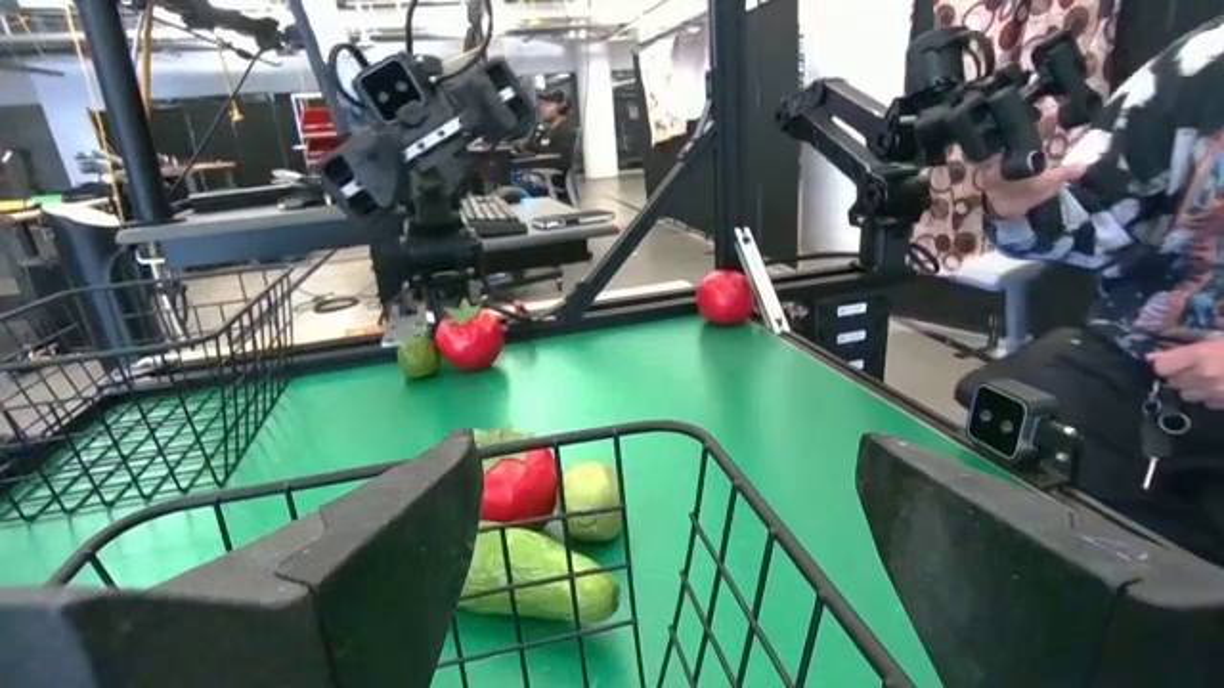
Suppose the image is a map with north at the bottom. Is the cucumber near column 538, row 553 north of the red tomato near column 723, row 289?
yes
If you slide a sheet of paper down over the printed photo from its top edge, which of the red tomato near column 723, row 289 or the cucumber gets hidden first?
the red tomato
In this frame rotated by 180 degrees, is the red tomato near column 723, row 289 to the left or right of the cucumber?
left
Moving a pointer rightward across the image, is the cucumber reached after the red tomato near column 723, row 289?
no
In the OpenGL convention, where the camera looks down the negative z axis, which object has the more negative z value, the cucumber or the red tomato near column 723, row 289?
the red tomato
